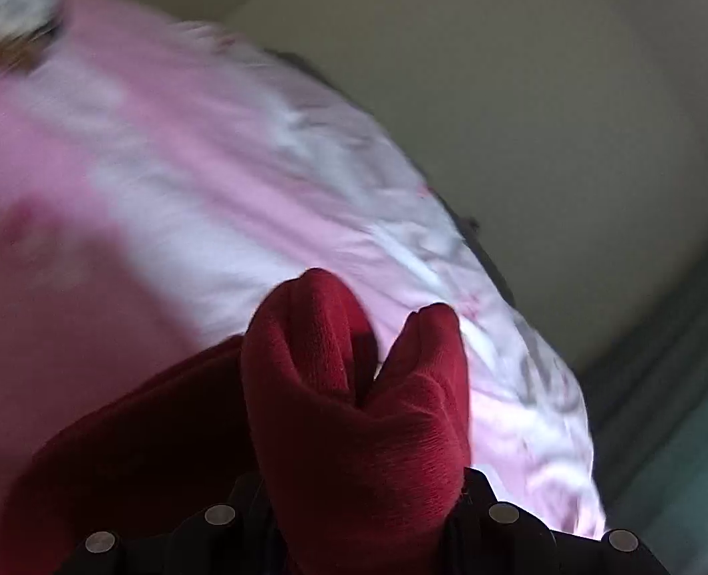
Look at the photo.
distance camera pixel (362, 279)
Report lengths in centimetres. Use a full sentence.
The camera is separated from pixel (362, 279) by 50 centimetres.
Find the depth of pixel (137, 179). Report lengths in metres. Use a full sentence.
The z-distance from the camera to pixel (137, 179) is 0.27 metres.
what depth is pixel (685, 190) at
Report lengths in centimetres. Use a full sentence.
Relative to the camera, pixel (685, 190) sits at a depth of 204 centimetres.
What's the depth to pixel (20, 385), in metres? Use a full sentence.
The camera is separated from pixel (20, 385) by 0.12 metres.
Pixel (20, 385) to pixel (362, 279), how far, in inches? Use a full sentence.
The distance separating pixel (20, 385) and pixel (362, 279) is roughly 16 inches.
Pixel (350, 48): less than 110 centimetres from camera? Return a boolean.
False
